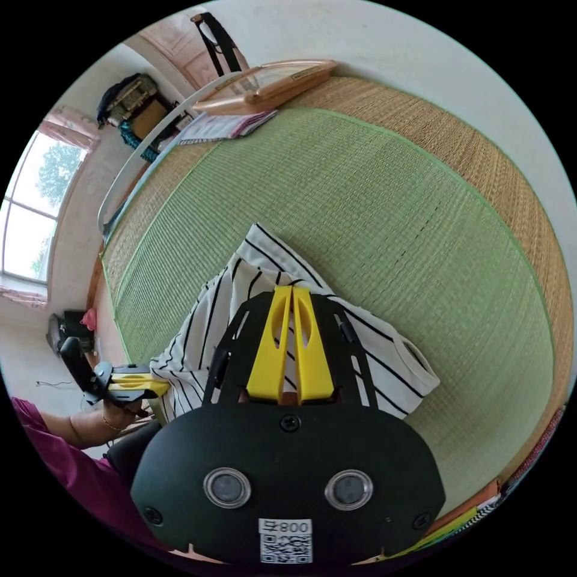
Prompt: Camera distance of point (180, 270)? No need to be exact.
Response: Roughly 0.32 m.

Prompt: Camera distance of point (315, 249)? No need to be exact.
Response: Roughly 0.26 m.

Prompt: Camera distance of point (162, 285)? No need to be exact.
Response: Roughly 0.34 m.

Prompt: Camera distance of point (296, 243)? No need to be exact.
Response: Roughly 0.26 m.

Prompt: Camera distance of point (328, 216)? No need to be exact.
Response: Roughly 0.26 m.

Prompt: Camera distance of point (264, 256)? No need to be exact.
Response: Roughly 0.24 m.

